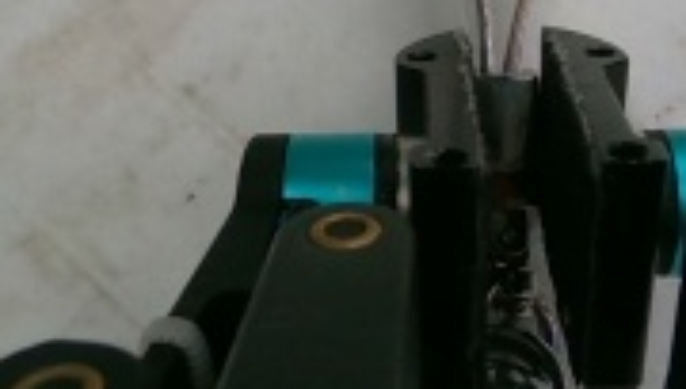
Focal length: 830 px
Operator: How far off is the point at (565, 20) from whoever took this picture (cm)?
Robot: 12
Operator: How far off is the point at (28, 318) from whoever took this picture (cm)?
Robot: 11
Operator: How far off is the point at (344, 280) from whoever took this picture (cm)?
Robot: 6
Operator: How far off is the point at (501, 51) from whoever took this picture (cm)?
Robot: 11
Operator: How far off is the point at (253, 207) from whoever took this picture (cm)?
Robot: 8
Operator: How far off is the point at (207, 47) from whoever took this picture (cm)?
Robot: 12
